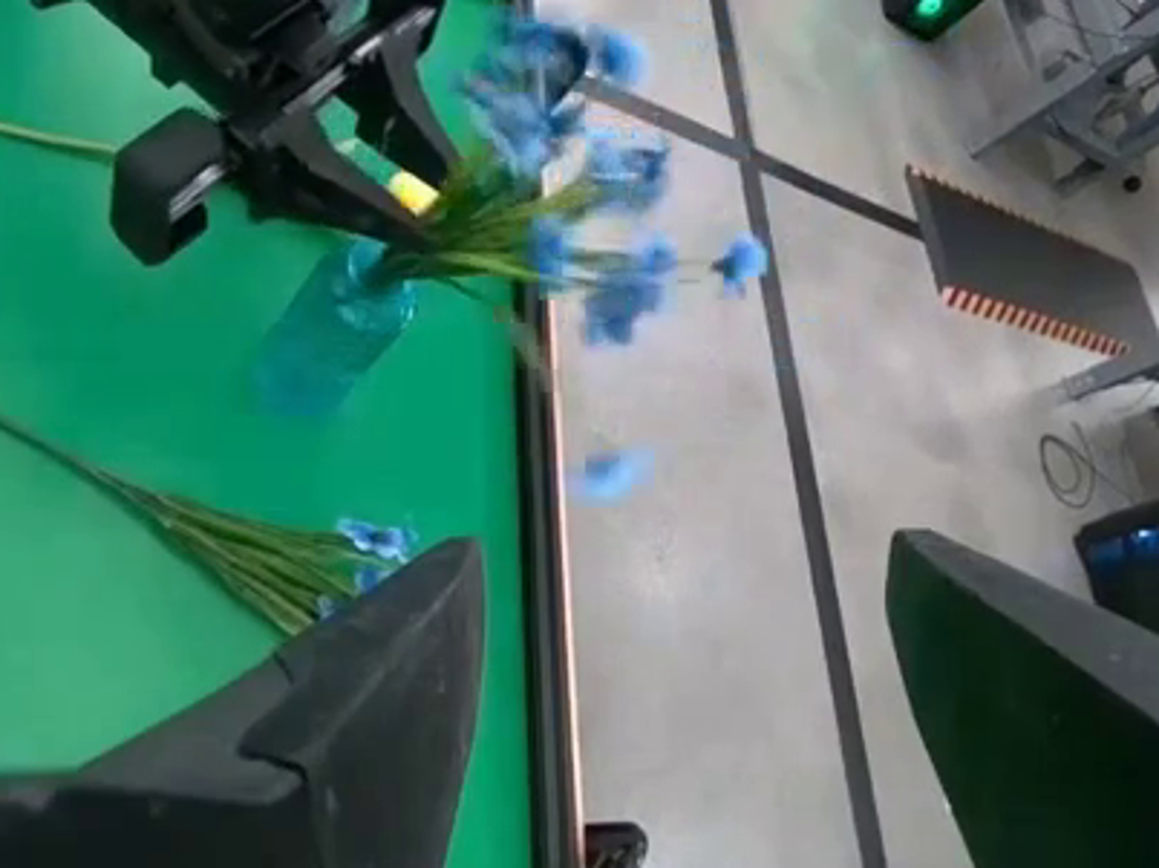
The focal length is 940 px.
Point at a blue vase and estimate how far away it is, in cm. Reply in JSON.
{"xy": [344, 321], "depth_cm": 46.5}
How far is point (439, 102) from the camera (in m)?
0.712
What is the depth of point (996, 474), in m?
2.535
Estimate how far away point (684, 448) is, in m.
1.930
